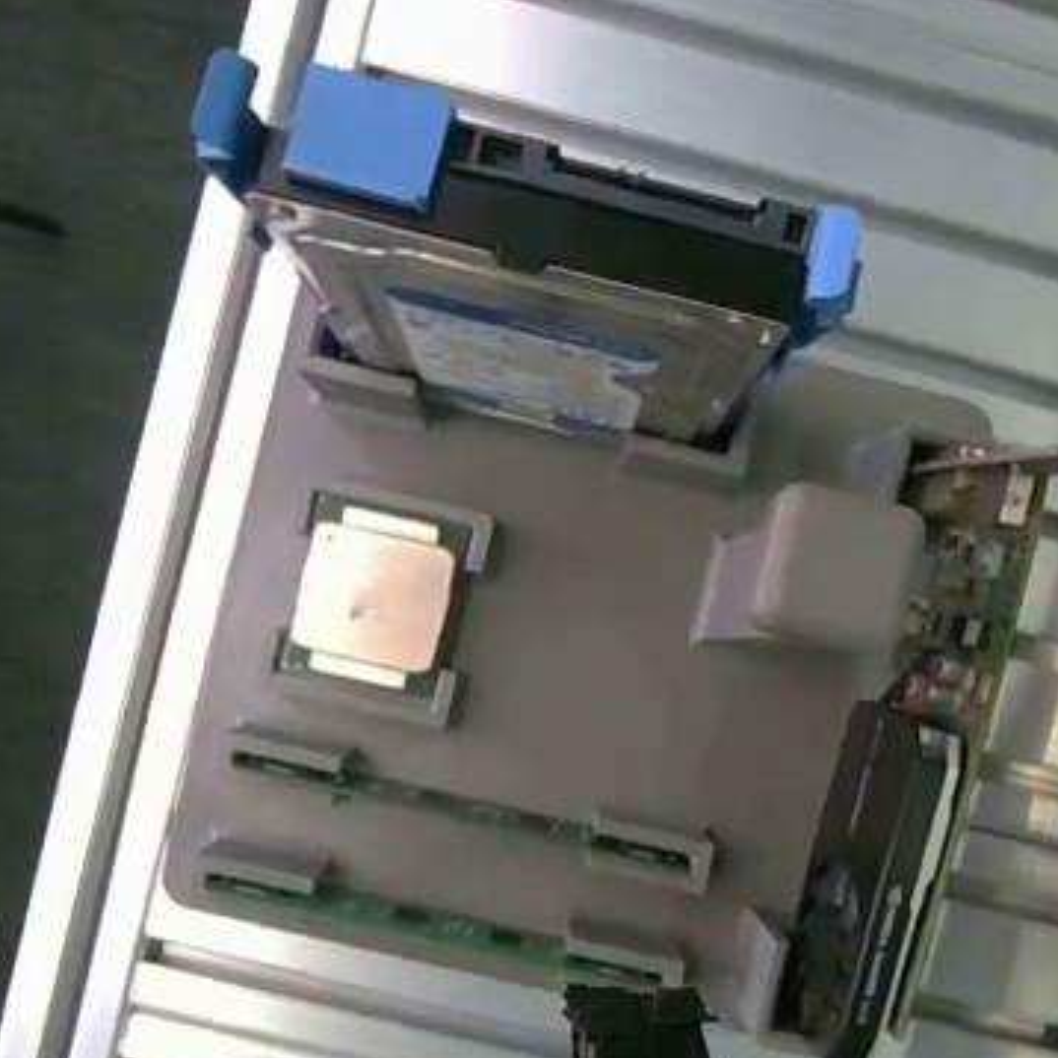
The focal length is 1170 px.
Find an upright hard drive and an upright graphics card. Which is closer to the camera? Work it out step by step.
Upright hard drive: pixel (533, 329), depth ≈ 24.5 cm
Upright graphics card: pixel (873, 861), depth ≈ 29.5 cm
Comparison: 24.5 < 29.5
Closer to the camera: upright hard drive
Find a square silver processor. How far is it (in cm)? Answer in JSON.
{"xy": [376, 601], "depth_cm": 34.1}
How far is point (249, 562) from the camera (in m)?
0.35
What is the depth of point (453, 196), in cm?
20.6
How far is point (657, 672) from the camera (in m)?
0.36
